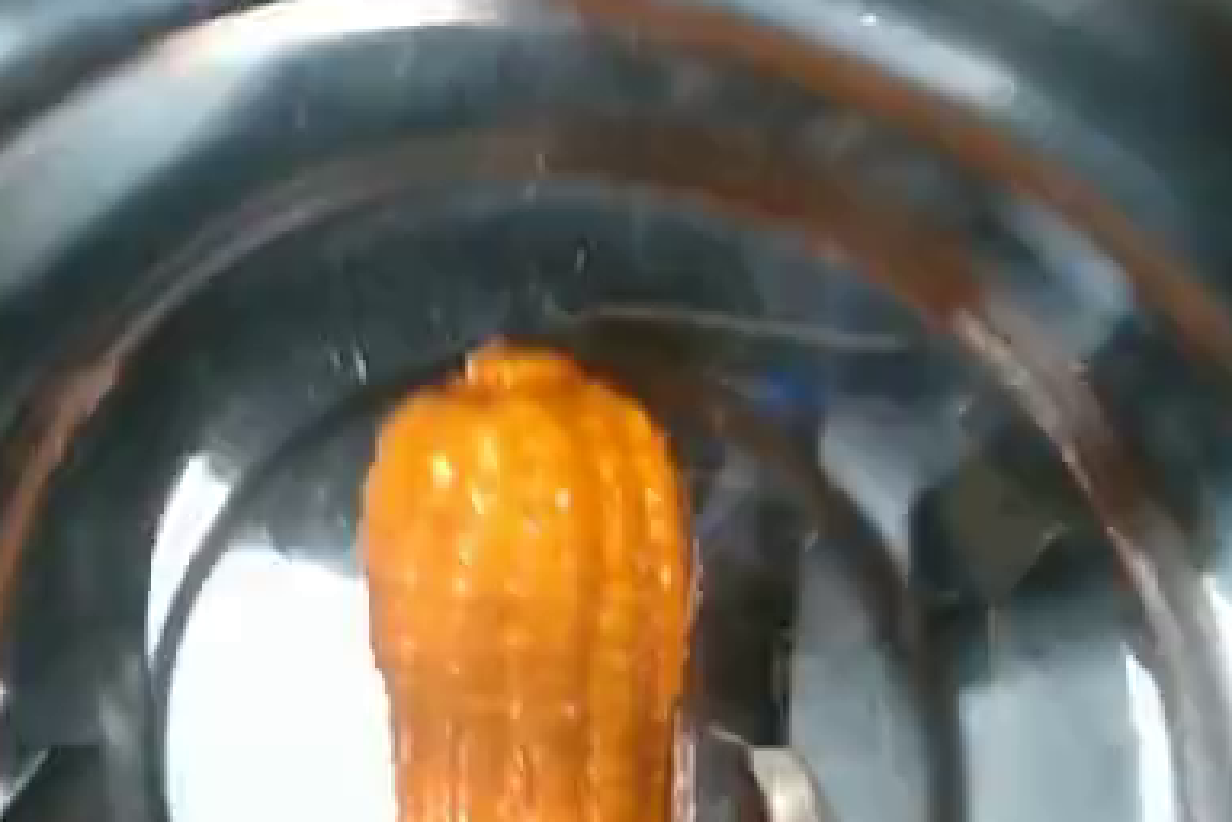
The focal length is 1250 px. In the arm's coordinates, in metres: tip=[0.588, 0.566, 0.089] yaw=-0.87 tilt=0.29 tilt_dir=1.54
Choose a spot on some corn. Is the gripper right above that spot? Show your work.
Corn: pixel (530, 691)
Where the gripper would land: (433, 774)
Gap right in the picture ≈ 0.018 m
Gap up in the picture ≈ 0.016 m
Picture right, in the arm's axes = (cos(yaw), sin(yaw)) = (cos(-0.87), sin(-0.87)) = (0.645, -0.764)
Picture up, in the arm's axes = (-sin(yaw), cos(yaw)) = (0.764, 0.645)
Move = gap right × picture right + gap up × picture up = 0.018 × (0.645, -0.764) + 0.016 × (0.764, 0.645) = (0.024, -0.003) m
Target = tip + move = (0.588, 0.566) + (0.024, -0.003) = (0.612, 0.563) m
Distance to move = √(0.024² + (-0.003)²) = 0.024 m
Lined up (within 0.02 m)? 0.024 ≥ 0.02, so no
